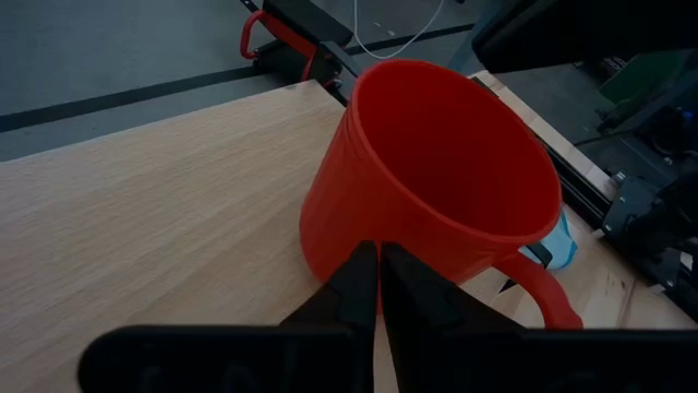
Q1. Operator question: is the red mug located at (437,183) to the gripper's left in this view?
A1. No

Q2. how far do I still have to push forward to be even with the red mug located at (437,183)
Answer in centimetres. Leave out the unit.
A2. 7.9

